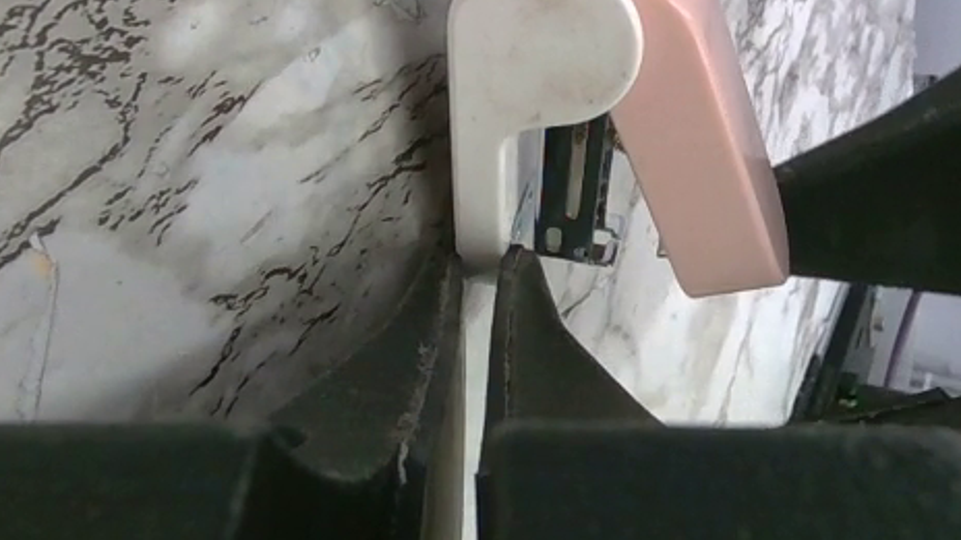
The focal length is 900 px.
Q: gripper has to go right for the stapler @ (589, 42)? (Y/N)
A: Y
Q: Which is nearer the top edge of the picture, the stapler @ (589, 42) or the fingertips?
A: the stapler @ (589, 42)
